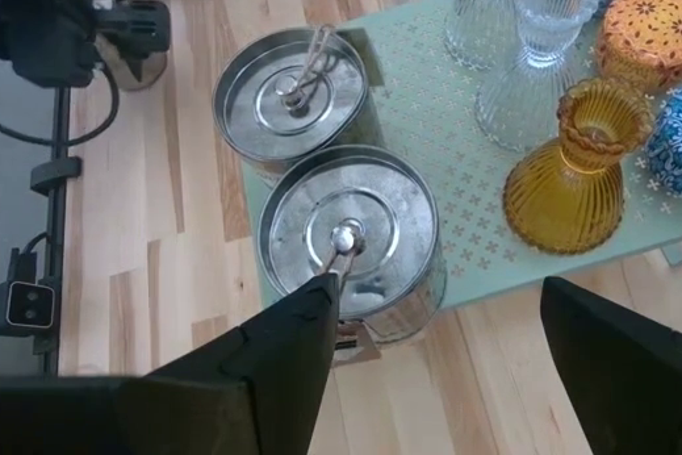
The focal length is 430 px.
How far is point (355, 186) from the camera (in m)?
0.18
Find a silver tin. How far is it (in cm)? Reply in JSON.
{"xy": [273, 133], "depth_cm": 19.9}
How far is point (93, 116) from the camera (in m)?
0.52
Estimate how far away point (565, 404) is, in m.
0.35
